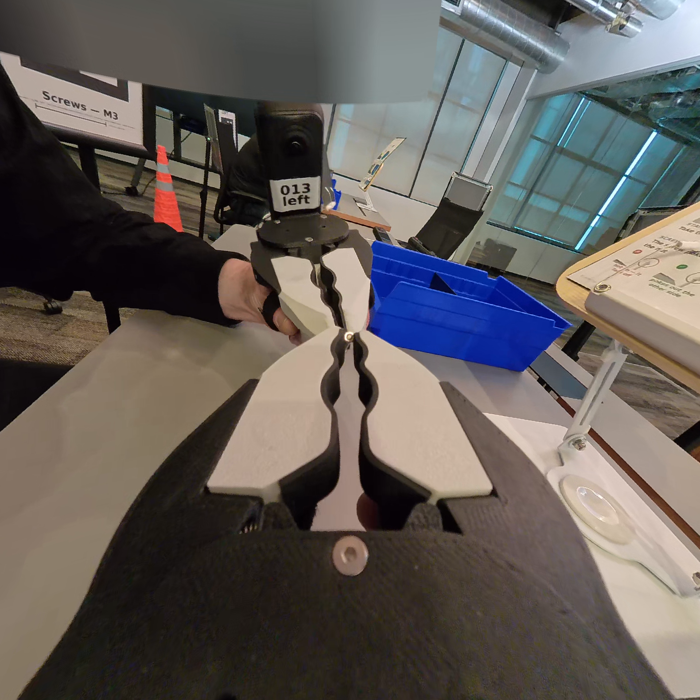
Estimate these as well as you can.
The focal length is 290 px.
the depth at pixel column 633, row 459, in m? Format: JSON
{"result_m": 0.372}
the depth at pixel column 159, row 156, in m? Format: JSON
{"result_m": 2.213}
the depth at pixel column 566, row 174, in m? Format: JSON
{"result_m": 4.805}
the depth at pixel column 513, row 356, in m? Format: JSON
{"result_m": 0.468}
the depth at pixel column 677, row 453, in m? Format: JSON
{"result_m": 0.416}
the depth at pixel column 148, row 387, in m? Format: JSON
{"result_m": 0.255}
